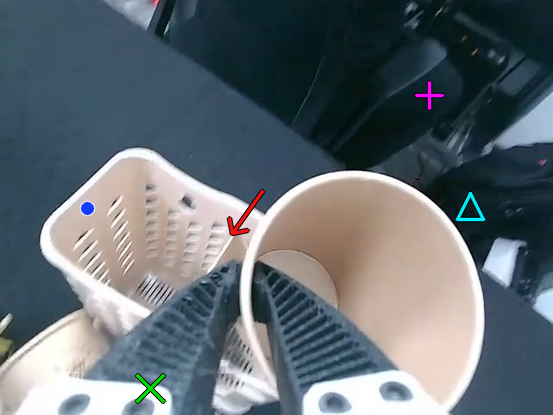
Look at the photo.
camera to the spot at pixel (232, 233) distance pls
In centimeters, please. 23.4 cm
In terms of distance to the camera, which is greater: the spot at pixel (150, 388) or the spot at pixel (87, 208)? the spot at pixel (87, 208)
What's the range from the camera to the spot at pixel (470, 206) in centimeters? 131.5 cm
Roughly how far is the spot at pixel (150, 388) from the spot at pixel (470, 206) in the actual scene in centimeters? 140.0 cm
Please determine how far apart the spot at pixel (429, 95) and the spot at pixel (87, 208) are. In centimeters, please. 82.8 cm
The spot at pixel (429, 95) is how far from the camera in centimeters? 87.0 cm
